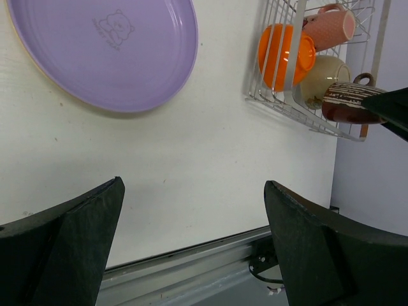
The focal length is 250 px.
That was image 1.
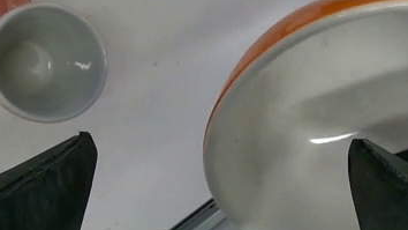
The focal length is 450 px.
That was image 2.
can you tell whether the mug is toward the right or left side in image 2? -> Left.
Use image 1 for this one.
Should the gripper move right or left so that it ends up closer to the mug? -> Right.
